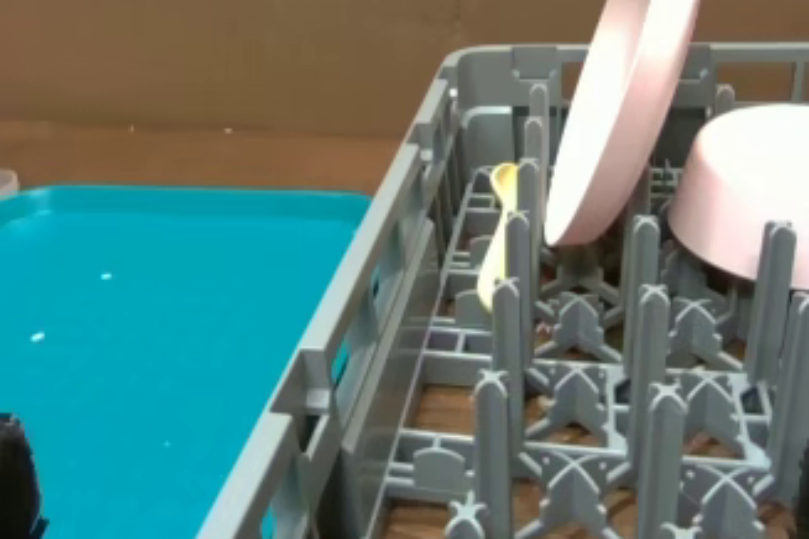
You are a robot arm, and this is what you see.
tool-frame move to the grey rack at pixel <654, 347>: 8.8 cm right, 11.3 cm down and 17.1 cm forward
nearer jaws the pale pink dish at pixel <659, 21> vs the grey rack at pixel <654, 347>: the grey rack
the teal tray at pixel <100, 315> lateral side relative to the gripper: left
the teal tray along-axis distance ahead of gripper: 30.5 cm
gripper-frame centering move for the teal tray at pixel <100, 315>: 17.9 cm left and 19.3 cm down
